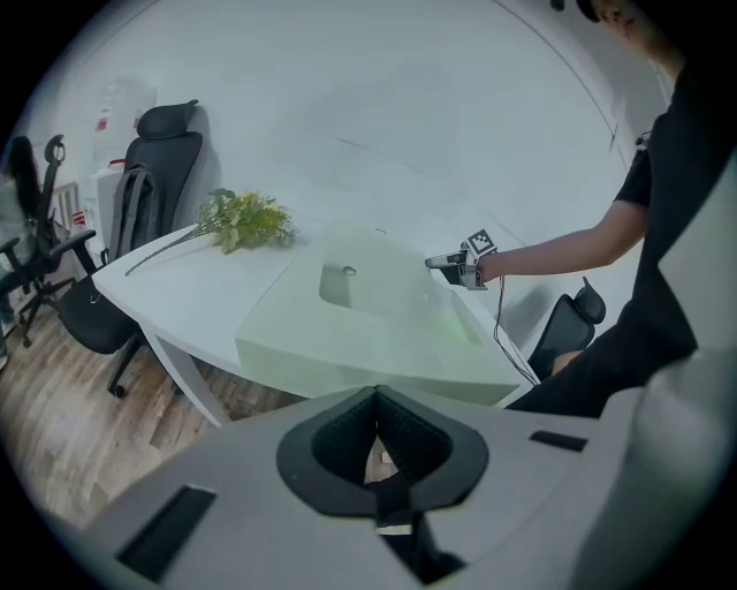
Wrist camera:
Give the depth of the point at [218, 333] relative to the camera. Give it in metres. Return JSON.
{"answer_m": 0.150}

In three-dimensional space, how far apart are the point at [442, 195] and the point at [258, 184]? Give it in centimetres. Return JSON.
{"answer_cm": 71.4}

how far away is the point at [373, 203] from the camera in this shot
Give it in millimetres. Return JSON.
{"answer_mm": 600}

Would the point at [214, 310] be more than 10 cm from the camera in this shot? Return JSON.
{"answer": true}

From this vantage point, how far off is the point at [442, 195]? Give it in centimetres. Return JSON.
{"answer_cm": 57.7}

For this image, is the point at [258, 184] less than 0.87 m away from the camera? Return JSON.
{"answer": true}

